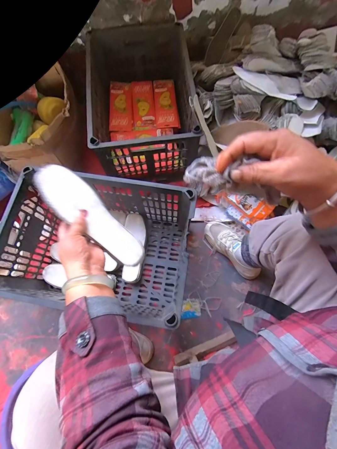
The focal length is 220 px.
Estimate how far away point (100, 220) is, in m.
0.393
